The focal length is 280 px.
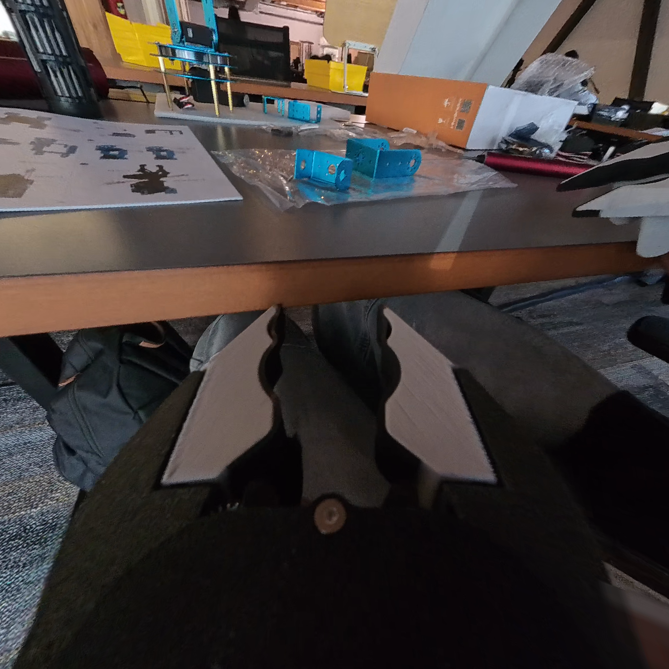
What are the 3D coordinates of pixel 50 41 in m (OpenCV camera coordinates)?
(-0.310, -0.320, 0.306)

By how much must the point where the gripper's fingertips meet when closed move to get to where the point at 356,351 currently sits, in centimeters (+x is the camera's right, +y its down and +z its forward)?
(2.3, 3.2, 13.5)

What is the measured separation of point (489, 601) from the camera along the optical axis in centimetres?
4.2

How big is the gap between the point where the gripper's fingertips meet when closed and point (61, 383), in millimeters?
453

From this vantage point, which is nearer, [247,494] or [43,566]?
[247,494]

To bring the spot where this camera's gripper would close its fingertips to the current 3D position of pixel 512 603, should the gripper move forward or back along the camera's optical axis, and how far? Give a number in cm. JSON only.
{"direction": "back", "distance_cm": 11.1}

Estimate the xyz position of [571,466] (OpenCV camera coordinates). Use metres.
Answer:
(0.206, 0.115, 0.244)

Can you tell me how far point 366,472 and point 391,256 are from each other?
6.04 inches

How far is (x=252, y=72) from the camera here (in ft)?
5.573

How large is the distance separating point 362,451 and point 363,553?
0.180 metres

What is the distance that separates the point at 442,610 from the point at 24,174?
0.312m

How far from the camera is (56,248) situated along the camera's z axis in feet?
0.438

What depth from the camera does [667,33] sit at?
397.9 cm

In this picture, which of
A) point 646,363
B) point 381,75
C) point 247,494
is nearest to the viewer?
point 247,494

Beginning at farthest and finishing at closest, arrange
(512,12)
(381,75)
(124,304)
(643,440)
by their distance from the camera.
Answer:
(512,12)
(381,75)
(643,440)
(124,304)

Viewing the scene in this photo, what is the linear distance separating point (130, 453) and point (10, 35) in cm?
471.1

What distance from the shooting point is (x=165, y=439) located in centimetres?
6.9

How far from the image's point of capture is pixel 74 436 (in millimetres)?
395

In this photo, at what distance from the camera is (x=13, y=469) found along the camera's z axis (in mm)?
723

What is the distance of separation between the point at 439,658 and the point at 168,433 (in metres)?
0.067

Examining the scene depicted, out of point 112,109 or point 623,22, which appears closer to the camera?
point 112,109

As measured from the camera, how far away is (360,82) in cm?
141.6

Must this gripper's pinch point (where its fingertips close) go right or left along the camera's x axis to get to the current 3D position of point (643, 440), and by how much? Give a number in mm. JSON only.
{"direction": "right", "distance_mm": 260}

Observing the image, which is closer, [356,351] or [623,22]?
[356,351]

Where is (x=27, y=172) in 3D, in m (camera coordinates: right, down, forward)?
(-0.212, -0.112, 0.194)

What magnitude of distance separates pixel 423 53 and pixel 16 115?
2.340ft

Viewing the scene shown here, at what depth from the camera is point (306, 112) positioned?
496mm
